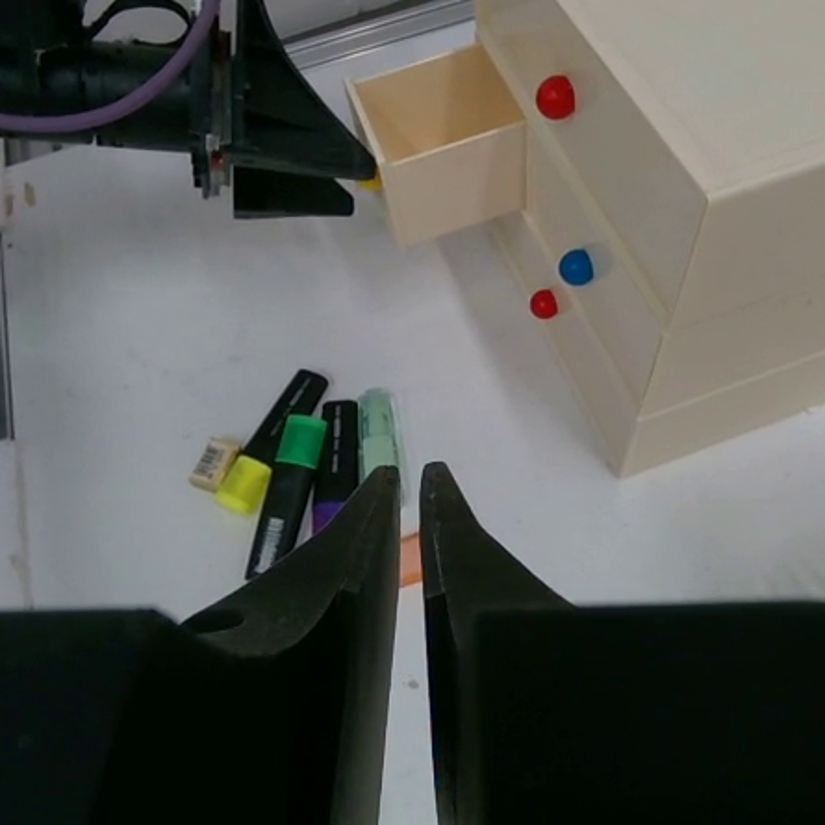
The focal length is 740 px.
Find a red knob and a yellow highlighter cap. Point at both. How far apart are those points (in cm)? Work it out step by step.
Red knob: pixel (555, 93), depth ≈ 32.3 cm
Yellow highlighter cap: pixel (241, 492), depth ≈ 45.0 cm
Difference in the image plane ≈ 26.0 cm
Depth difference = 45.0 − 32.3 = 12.7 cm
Distance = √(difference in the image plane² + depth difference²) = √(26.0² + 12.7²) = 28.9 cm
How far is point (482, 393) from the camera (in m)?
0.485
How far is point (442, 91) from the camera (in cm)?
44.1
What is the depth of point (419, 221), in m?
0.426
